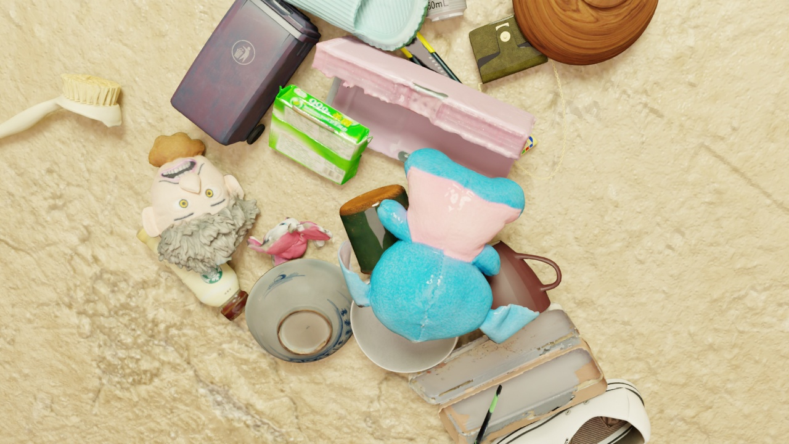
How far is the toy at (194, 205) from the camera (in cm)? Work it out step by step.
Opposite edges: (200, 140), (201, 275)
Actual span: about 16.1 cm
Span in the image = sqrt((201 - 200)^2 + (275 - 140)^2) = 135 px
Focal length: about 570 px
Depth = focal length * actual span / span in the image = 570 * 16.1 / 135 = 68.0 cm
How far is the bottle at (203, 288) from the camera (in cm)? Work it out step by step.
Opposite edges: (143, 228), (234, 320)
Actual span: about 16.5 cm
Span in the image = sqrt((234 - 143)^2 + (320 - 228)^2) = 129 px
Depth = focal length * actual span / span in the image = 570 * 16.5 / 129 = 72.9 cm
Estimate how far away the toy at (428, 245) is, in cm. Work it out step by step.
Opposite edges: (415, 150), (500, 343)
Actual span: about 21.4 cm
Span in the image = sqrt((500 - 415)^2 + (343 - 150)^2) = 211 px
Depth = focal length * actual span / span in the image = 570 * 21.4 / 211 = 57.8 cm
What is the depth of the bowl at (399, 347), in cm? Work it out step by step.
Opposite edges: (349, 310), (455, 347)
Actual span: about 13.8 cm
Span in the image = sqrt((455 - 349)^2 + (347 - 310)^2) = 112 px
Depth = focal length * actual span / span in the image = 570 * 13.8 / 112 = 70.2 cm
